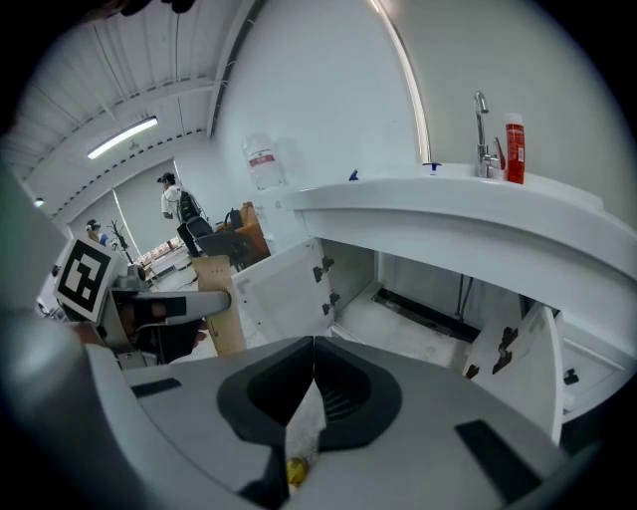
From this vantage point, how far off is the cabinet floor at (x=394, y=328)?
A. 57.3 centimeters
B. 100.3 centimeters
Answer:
A
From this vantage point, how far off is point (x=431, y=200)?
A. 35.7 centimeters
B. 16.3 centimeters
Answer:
B
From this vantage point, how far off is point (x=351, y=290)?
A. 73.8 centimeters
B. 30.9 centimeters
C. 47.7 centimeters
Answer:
A
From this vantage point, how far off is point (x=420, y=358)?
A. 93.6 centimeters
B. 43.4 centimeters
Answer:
B
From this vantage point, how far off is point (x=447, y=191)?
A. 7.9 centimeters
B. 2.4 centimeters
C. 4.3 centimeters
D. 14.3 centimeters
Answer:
D
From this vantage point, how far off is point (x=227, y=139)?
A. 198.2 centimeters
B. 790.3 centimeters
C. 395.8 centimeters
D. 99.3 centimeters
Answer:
A
